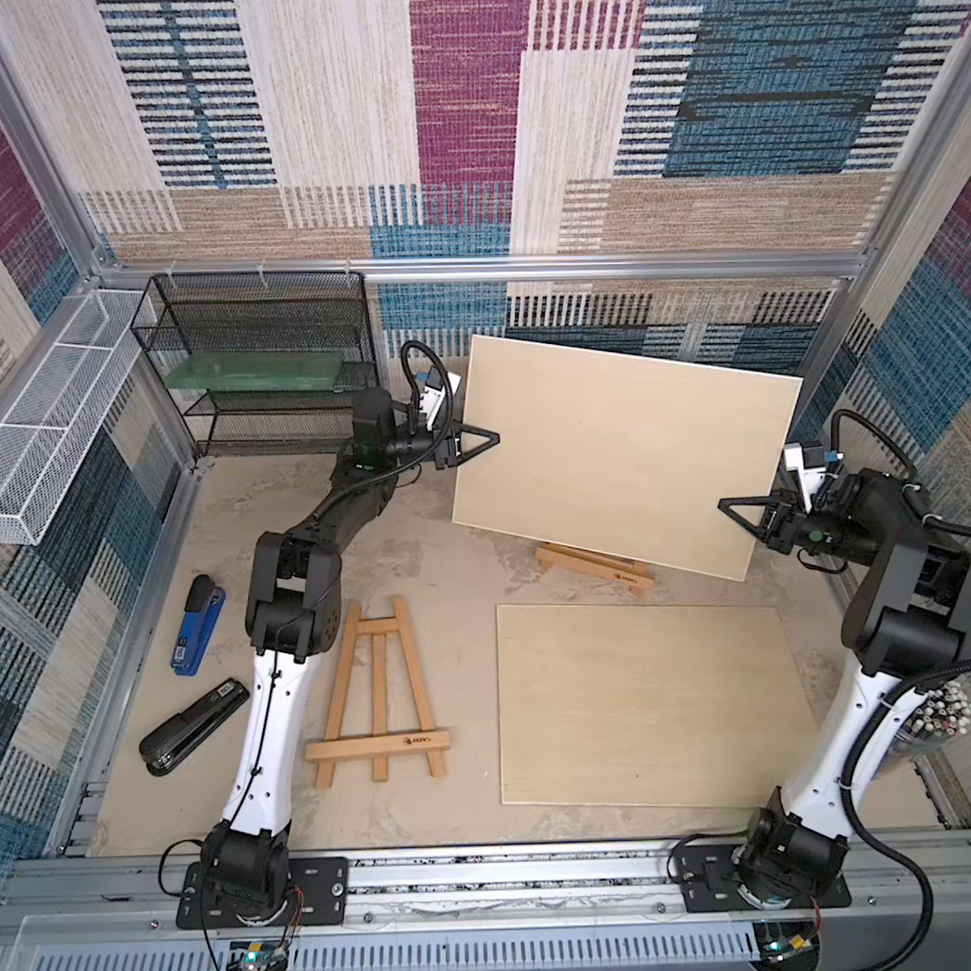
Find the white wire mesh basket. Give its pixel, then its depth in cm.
(17, 474), 73.2 cm
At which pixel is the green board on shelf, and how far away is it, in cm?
(204, 369), 100.7 cm
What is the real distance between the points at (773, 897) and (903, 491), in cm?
49.3
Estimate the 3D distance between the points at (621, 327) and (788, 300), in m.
0.277
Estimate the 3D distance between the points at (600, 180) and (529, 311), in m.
0.239
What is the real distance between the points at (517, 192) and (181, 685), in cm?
87.9
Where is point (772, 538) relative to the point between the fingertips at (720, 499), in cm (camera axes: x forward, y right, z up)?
-5.0, 4.9, -5.3
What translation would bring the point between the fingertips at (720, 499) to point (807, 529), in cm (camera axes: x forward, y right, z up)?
-5.8, 9.2, -4.1
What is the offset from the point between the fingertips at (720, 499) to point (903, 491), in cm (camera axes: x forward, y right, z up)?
-16.0, 14.7, 0.8
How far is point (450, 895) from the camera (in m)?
0.758
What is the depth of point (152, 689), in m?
0.947
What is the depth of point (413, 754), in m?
0.848
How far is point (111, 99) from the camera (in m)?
0.779
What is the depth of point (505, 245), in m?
0.955
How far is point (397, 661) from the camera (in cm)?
93.5
